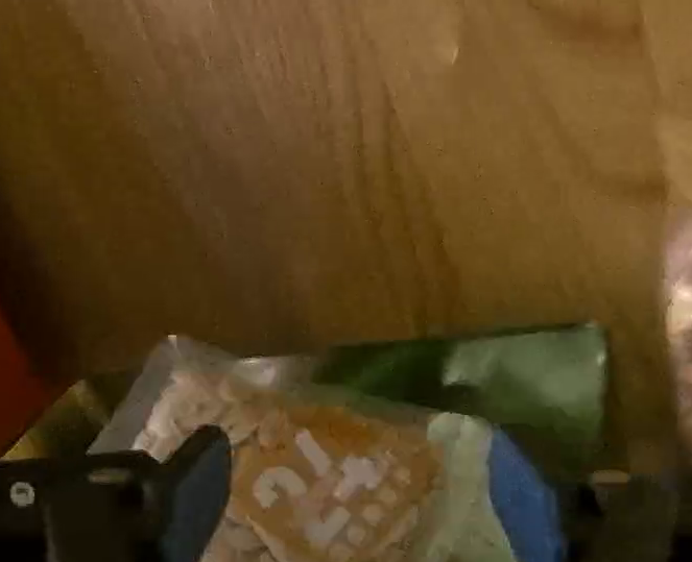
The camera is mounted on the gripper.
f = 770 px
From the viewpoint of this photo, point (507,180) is 27 cm away.
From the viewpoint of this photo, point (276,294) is 34 cm away.
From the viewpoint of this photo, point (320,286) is 33 cm away.
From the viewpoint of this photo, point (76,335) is 41 cm away.
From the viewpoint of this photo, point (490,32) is 24 cm away.
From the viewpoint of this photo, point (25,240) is 39 cm away.
